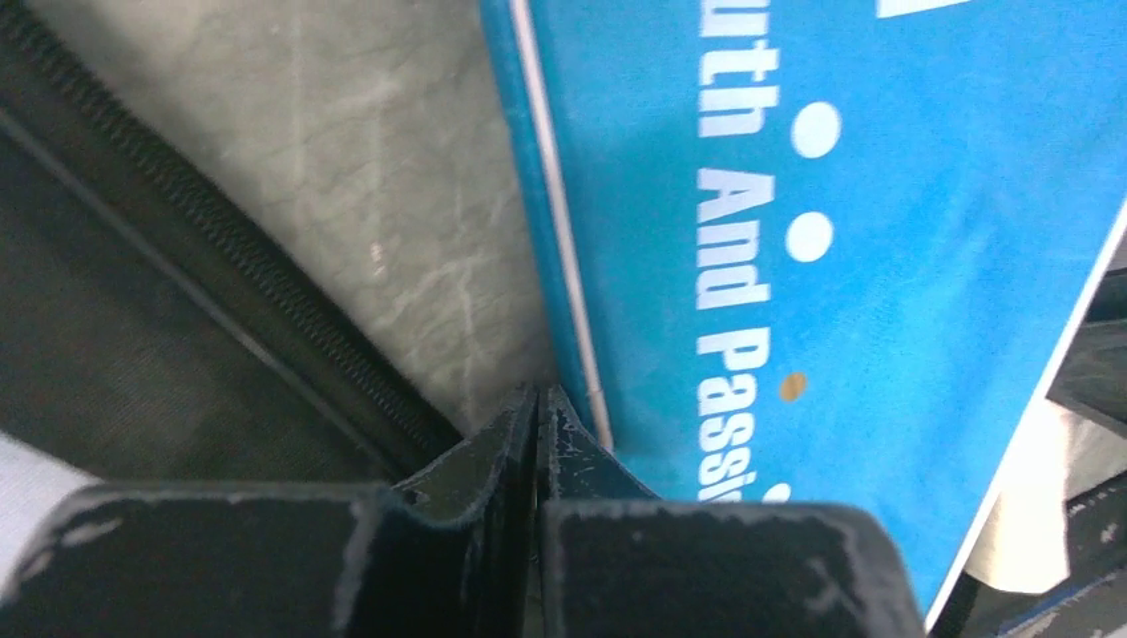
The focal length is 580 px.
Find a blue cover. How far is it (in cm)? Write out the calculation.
Pixel: (835, 166)
Edge pixels: (550, 310), (1081, 310)
Apparent size = 1081 - 550 = 531 px
Real size ≈ 12.9 cm
Distance = focal length × real size / apparent size = 580 × 12.9 / 531 = 14.1 cm
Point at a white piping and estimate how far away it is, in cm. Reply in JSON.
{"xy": [577, 306], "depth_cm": 12.7}
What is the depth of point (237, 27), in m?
0.105
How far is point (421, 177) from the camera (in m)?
0.125
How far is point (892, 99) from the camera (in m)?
0.127
